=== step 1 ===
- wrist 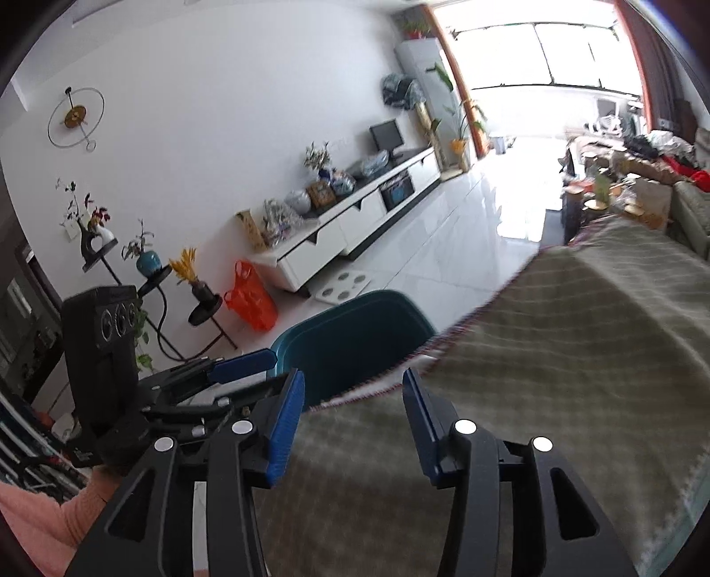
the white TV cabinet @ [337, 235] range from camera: 1.75 metres
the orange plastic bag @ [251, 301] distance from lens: 1.54 metres
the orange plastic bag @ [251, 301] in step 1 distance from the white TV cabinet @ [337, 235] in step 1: 0.70 metres
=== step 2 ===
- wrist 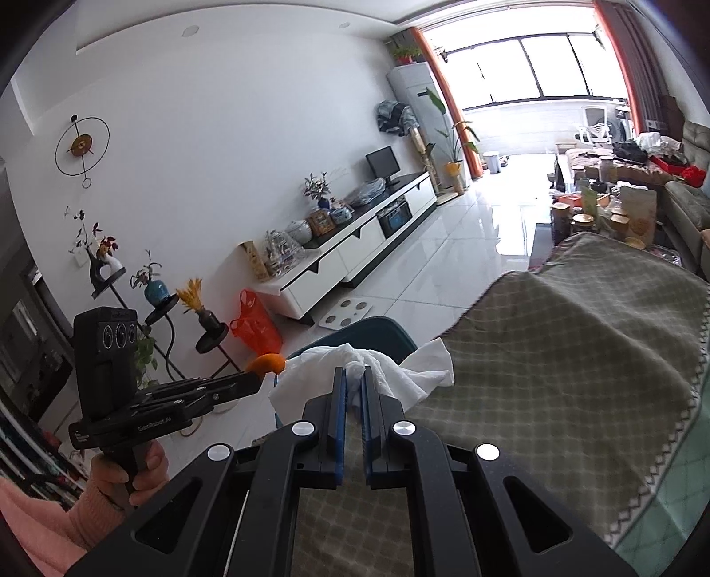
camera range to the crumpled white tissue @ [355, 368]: 0.12 metres
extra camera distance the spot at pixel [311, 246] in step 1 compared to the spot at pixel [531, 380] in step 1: 1.50 metres
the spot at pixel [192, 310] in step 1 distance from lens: 1.45 metres
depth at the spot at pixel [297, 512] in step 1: 0.13 metres
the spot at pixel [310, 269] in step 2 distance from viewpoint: 1.65 metres
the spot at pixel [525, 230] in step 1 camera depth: 1.48 metres
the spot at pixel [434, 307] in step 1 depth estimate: 1.28 metres
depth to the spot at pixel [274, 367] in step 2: 0.20 metres
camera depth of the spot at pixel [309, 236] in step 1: 1.61 metres
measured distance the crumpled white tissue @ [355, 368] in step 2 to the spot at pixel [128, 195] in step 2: 1.74 metres
